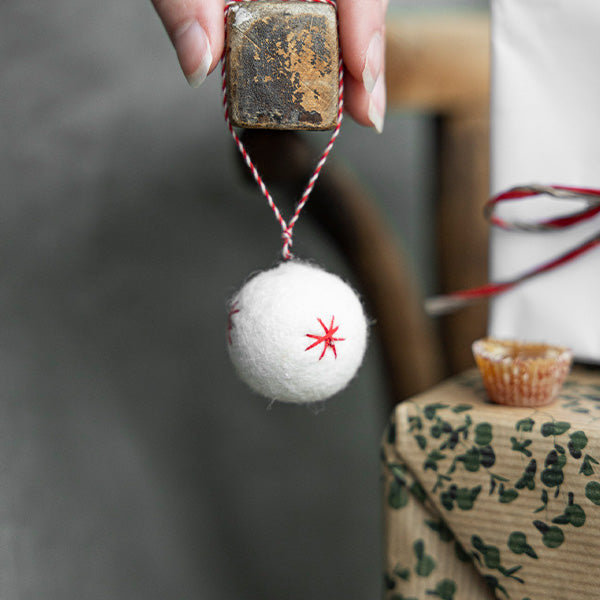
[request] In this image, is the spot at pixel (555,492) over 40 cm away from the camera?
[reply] No.
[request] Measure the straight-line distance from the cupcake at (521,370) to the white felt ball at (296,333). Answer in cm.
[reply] 7.3 cm.
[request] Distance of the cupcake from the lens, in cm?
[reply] 29.6 cm.
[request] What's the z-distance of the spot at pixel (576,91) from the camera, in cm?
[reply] 32.0 cm.
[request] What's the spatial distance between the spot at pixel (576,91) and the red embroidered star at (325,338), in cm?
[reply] 12.1 cm.
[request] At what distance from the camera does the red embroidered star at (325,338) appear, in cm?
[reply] 26.4 cm.
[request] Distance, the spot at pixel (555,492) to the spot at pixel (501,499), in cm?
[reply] 1.5 cm.
